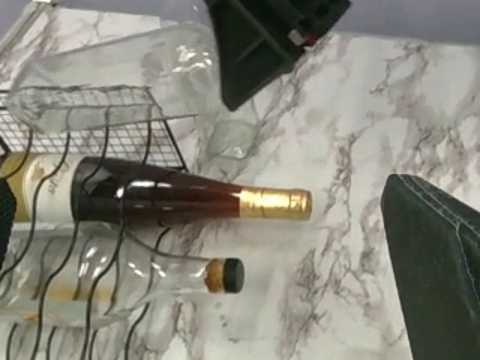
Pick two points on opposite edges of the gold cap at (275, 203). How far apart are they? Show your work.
Physical span: about 6.3 cm
Endpoints: (241, 202), (311, 205)
Span in the image = sqrt((311 - 241)^2 + (205 - 202)^2) = 70 px
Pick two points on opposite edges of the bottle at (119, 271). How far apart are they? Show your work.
Physical span: about 8.5 cm
Endpoints: (119, 230), (119, 320)
Span in the image = 320 - 230 = 90 px
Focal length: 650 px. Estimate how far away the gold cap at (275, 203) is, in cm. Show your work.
Depth = focal length * physical span / span in the image = 650 * 6.3 / 70 = 58.5 cm
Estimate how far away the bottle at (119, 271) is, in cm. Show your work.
Depth = focal length * physical span / span in the image = 650 * 8.5 / 90 = 61.4 cm
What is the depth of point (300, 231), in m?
0.616
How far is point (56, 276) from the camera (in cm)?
60.1
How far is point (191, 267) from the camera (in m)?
0.540
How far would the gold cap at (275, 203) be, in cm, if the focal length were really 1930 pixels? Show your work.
Depth = focal length * physical span / span in the image = 1930 * 6.3 / 70 = 173.7 cm
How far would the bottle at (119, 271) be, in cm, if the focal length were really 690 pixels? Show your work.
Depth = focal length * physical span / span in the image = 690 * 8.5 / 90 = 65.2 cm
